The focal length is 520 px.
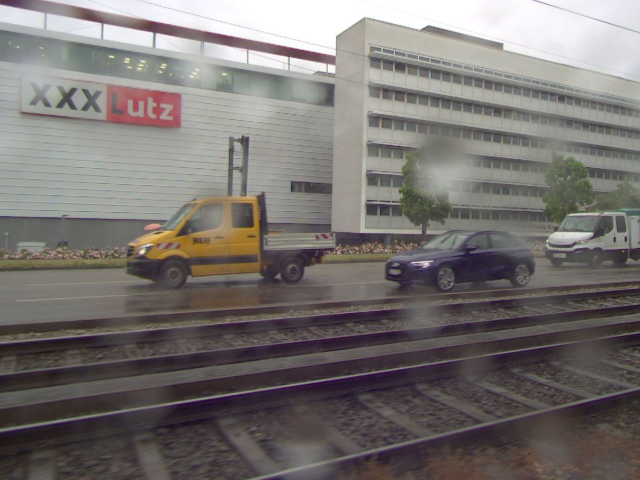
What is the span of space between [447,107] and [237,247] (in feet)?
192

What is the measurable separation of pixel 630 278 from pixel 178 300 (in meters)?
12.1

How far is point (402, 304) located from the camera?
9.22m

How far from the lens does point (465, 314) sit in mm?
9095

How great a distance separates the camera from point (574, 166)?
3745cm

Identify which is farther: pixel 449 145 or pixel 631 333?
pixel 449 145

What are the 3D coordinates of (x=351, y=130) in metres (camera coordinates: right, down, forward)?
(3.89, -12.81, 63.18)

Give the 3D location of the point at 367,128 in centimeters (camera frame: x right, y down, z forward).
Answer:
(571, -1289, 6177)

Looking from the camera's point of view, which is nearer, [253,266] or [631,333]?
[631,333]

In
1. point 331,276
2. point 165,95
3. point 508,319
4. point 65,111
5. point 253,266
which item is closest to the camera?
point 508,319

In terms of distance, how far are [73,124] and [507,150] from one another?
186 feet

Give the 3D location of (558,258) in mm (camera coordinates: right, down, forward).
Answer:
(9632, 720, 20822)

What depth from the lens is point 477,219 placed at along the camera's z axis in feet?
229

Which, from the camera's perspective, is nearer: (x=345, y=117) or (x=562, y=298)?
(x=562, y=298)

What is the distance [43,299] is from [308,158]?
223ft

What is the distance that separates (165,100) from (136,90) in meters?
3.62

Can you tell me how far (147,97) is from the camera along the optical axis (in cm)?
6624

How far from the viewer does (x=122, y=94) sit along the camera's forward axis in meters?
64.9

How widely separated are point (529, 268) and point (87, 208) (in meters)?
61.0

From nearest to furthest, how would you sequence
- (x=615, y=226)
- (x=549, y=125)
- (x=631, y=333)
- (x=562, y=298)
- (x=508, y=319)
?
(x=631, y=333) < (x=508, y=319) < (x=562, y=298) < (x=615, y=226) < (x=549, y=125)

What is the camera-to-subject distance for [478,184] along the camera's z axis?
6955 centimetres

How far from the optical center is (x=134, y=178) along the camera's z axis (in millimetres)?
66523

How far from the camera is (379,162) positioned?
6268cm
